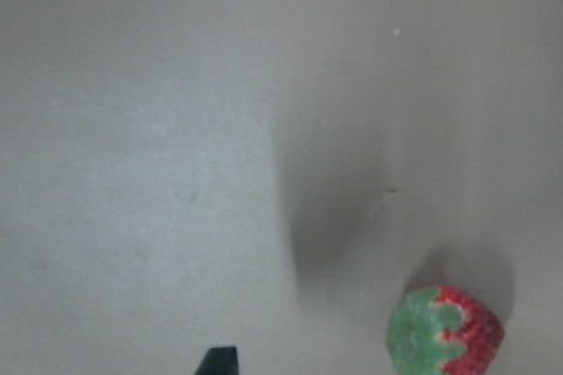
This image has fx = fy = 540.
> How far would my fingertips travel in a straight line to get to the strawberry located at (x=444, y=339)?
Approximately 0.014 meters.
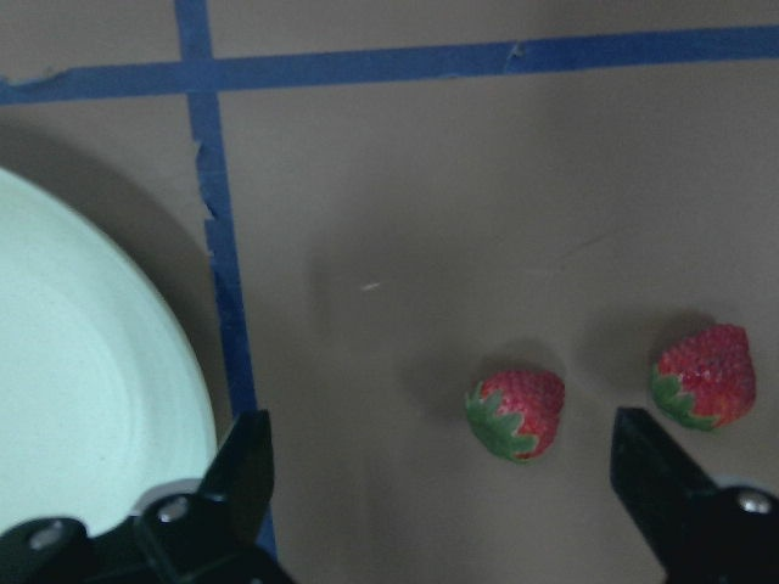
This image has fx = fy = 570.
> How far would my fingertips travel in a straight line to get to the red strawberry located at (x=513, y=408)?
Approximately 0.040 meters.
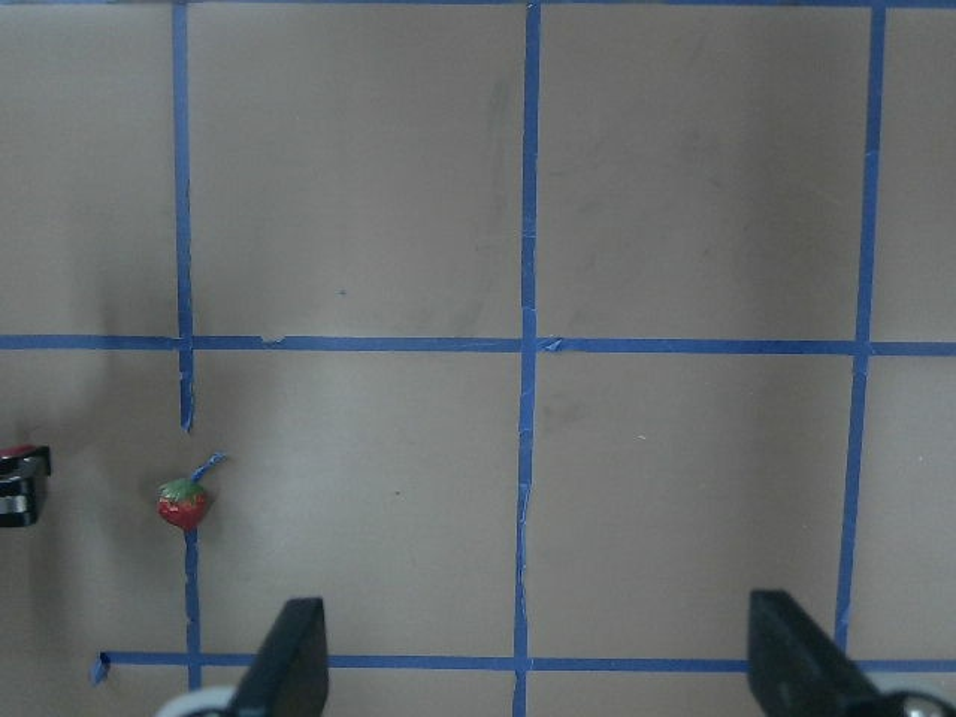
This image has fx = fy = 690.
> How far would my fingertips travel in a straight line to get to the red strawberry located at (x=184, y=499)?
Approximately 0.386 meters.
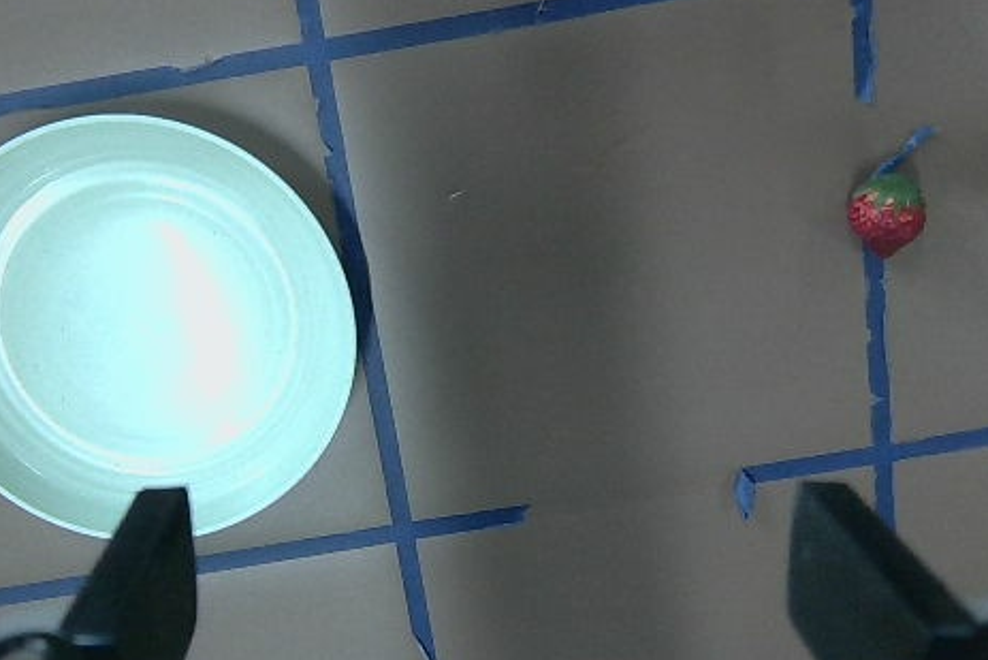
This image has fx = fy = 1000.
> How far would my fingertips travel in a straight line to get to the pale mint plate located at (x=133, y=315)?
Approximately 0.333 meters.
